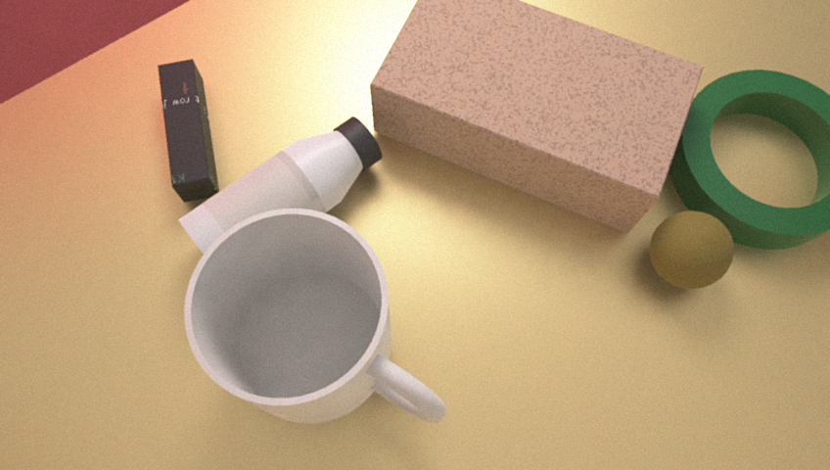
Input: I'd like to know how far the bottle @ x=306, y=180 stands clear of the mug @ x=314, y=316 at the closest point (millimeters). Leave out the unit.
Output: 8
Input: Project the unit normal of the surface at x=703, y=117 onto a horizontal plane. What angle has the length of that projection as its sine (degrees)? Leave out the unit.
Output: 0
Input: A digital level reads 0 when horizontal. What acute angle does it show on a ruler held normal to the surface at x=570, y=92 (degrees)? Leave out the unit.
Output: 90
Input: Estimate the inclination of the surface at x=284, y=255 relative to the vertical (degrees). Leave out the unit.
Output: 0
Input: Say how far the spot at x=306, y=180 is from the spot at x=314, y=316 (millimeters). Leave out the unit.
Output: 75
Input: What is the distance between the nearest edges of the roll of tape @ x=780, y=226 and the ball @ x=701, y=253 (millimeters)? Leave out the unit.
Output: 10
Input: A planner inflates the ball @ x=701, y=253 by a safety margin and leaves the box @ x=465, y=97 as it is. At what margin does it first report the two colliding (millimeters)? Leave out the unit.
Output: 10
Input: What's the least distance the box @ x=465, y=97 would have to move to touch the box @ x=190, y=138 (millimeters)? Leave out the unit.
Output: 98
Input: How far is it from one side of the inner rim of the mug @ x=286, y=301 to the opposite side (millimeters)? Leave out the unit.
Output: 81
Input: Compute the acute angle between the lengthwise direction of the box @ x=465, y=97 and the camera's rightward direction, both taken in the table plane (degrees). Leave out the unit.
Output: 24
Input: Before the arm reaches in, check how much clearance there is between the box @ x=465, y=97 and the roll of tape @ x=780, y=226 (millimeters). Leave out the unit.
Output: 4
